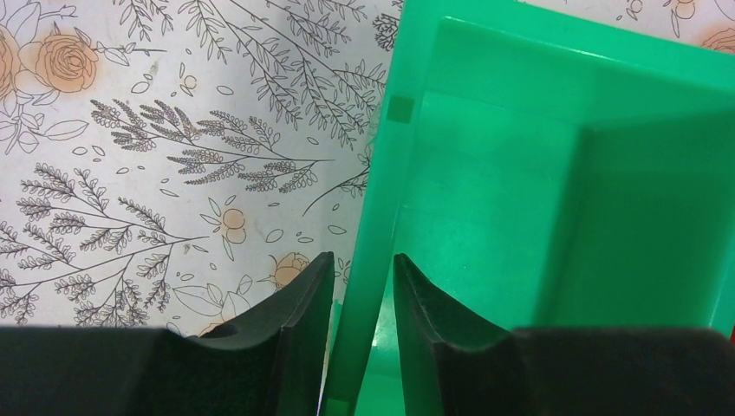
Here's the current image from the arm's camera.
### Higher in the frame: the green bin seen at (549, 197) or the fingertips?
the green bin seen at (549, 197)

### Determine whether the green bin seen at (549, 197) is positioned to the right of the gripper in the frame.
yes

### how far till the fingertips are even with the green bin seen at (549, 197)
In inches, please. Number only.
1.7

